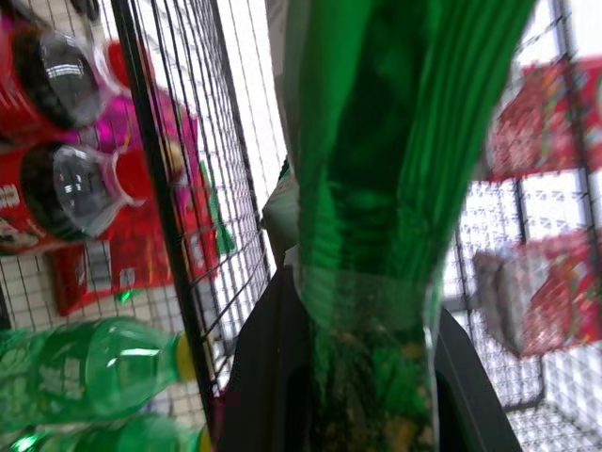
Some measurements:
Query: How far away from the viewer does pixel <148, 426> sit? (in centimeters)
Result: 23.6cm or so.
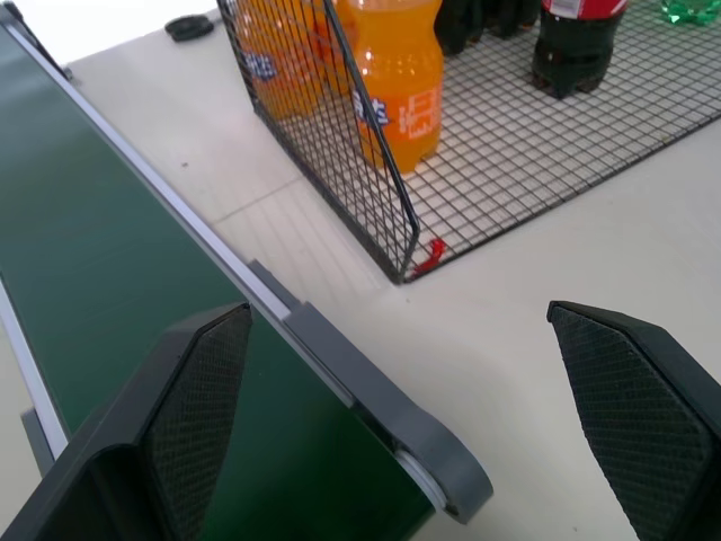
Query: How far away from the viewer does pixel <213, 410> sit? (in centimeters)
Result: 7.9cm or so.
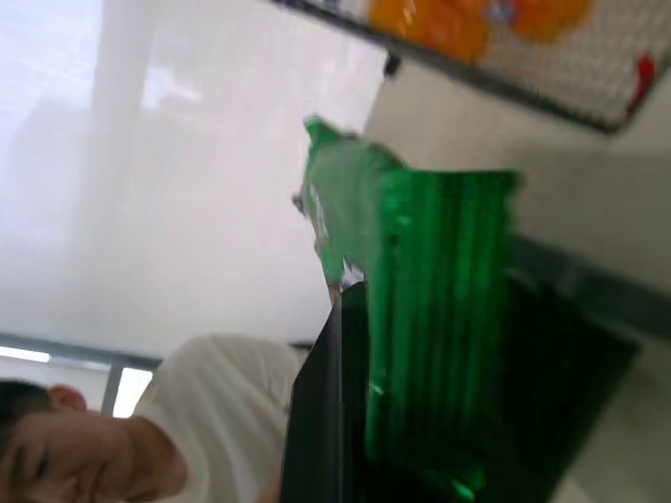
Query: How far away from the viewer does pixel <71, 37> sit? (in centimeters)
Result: 57.9cm or so.
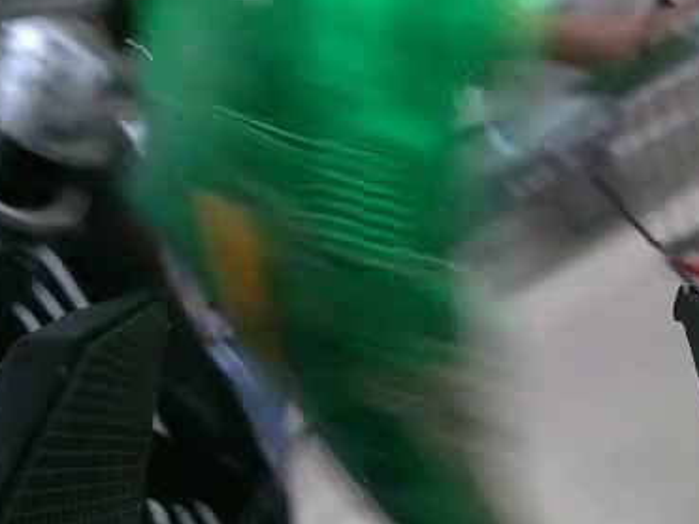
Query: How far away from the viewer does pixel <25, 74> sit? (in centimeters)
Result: 36.1cm or so.
